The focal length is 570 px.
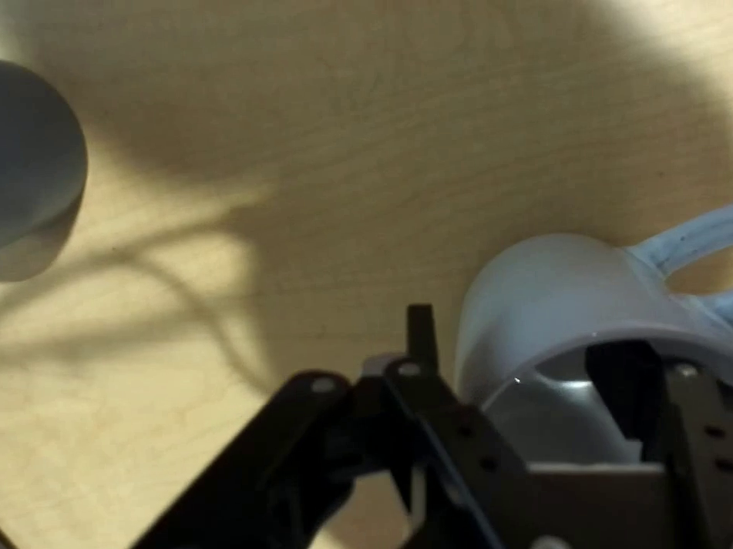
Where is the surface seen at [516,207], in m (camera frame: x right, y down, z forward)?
(0.066, -0.030, 0.246)

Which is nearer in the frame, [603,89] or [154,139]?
[603,89]

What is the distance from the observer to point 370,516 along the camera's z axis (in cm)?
30.3

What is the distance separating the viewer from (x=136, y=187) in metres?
0.27

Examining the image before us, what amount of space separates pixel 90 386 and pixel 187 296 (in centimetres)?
7.7

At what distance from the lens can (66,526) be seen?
0.33 meters

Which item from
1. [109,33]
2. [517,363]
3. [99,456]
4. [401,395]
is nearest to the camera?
[401,395]

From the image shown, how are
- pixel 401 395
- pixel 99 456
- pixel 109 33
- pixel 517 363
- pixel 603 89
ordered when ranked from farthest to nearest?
pixel 99 456 > pixel 109 33 > pixel 603 89 > pixel 517 363 > pixel 401 395

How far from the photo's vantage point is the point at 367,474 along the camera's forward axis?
12.0 centimetres

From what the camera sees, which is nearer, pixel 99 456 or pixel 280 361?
pixel 280 361

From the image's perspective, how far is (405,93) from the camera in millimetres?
238

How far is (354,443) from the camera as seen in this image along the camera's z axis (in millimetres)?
117

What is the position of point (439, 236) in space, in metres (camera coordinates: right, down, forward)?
(0.033, -0.017, 0.254)

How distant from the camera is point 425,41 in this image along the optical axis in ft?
0.76

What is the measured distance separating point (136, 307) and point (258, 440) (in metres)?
0.21

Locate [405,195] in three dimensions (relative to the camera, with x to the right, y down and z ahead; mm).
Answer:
(18, -35, 251)

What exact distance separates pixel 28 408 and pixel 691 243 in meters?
0.32

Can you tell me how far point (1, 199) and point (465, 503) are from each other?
20.3 cm

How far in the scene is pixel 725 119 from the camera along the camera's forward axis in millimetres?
223

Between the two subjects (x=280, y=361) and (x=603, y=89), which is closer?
(x=603, y=89)

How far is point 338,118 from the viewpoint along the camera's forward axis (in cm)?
24.5

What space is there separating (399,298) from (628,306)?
0.441 feet

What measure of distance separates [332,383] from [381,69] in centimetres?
16.1
